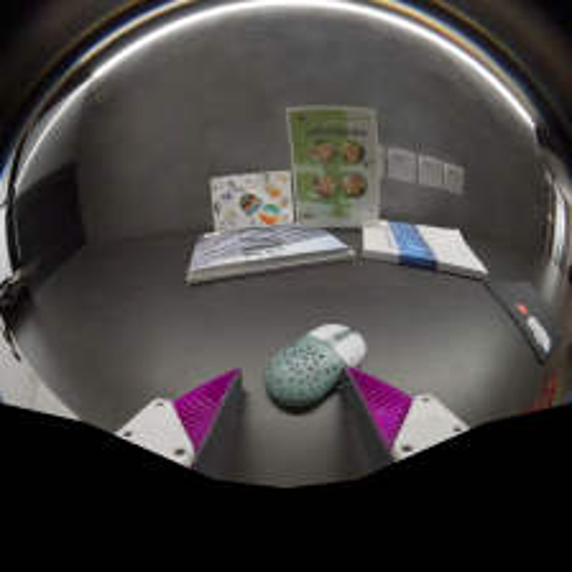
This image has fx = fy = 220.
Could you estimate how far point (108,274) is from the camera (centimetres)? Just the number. 40.3
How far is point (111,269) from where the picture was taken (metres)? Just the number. 0.424
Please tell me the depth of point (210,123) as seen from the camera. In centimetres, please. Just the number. 46.8
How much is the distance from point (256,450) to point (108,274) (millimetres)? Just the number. 506
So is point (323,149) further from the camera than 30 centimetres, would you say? yes
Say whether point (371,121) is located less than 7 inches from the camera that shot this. no
